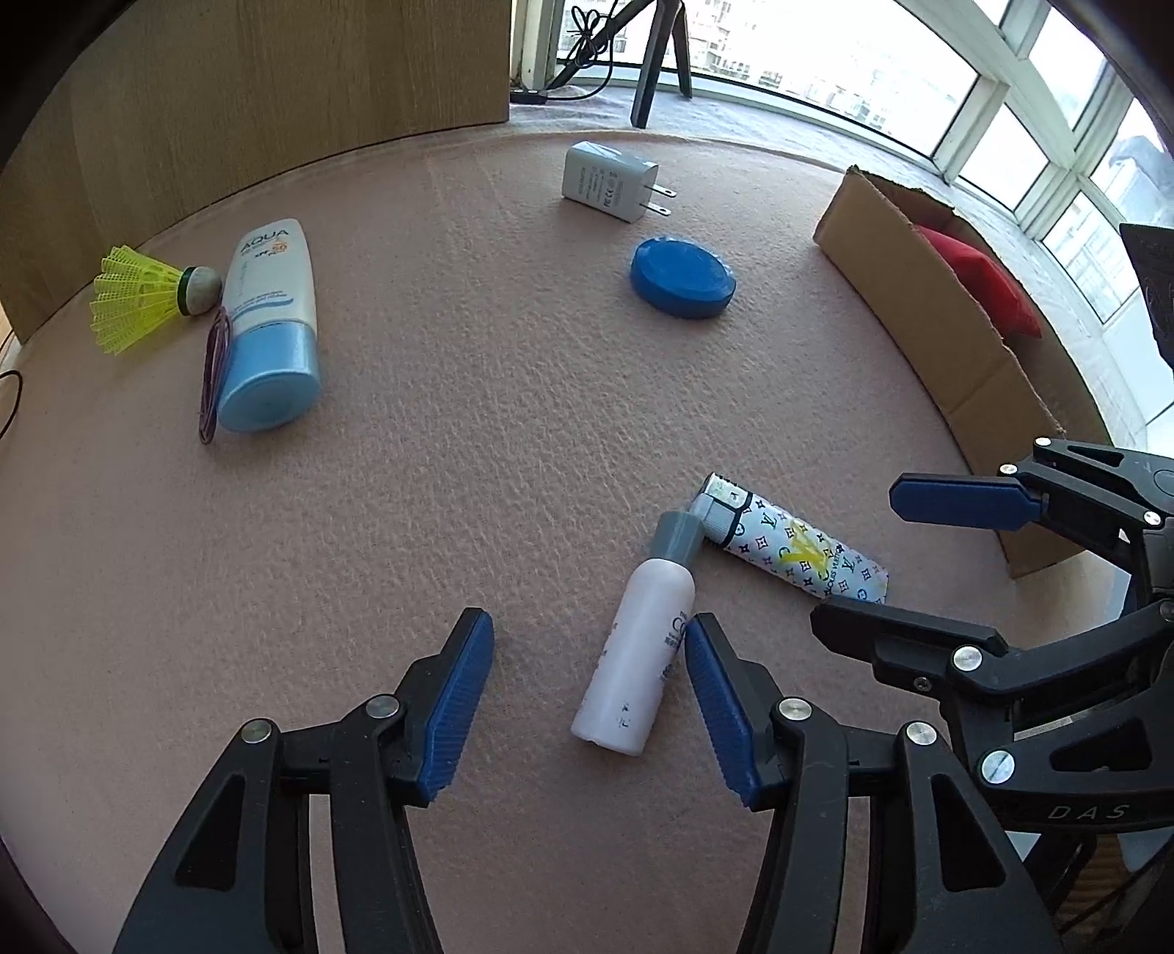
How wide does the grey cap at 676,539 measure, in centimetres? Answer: About 1.4 cm
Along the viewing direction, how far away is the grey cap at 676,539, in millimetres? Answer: About 131 mm
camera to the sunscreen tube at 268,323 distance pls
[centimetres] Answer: About 12.8 cm
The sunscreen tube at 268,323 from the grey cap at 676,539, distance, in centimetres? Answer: About 16.5 cm
